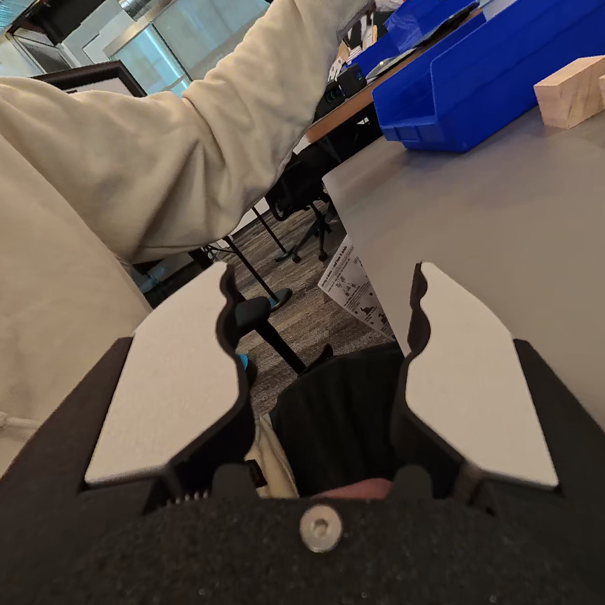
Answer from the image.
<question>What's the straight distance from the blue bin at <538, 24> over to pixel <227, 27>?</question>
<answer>Roughly 5293 millimetres in a straight line.</answer>
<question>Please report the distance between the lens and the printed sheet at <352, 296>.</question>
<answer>The printed sheet at <352, 296> sits about 931 millimetres away.</answer>
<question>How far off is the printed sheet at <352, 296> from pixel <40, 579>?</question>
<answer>About 899 millimetres, straight-line.</answer>
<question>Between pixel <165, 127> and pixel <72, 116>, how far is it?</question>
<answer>Straight line: 82 millimetres.</answer>
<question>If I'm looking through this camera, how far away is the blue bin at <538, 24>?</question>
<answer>About 314 millimetres.</answer>
